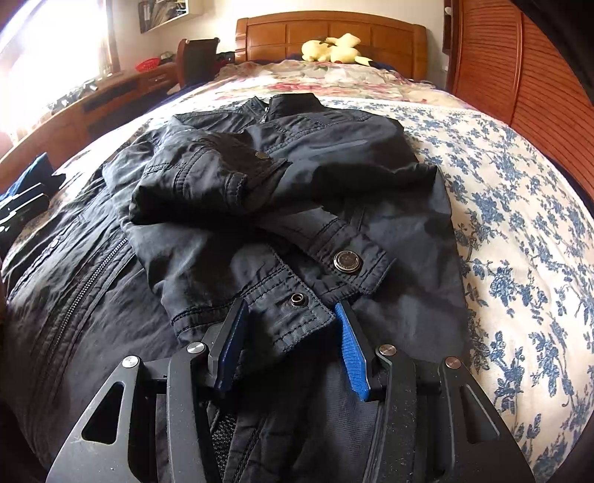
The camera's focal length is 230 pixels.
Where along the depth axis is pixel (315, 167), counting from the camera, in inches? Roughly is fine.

About 7 inches.

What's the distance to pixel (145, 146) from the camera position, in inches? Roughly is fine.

About 13 inches.

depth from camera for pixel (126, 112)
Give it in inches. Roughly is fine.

About 40 inches.

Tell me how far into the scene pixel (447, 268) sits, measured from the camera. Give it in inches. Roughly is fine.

About 5 inches.

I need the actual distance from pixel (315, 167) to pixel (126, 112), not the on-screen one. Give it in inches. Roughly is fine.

About 63 inches.

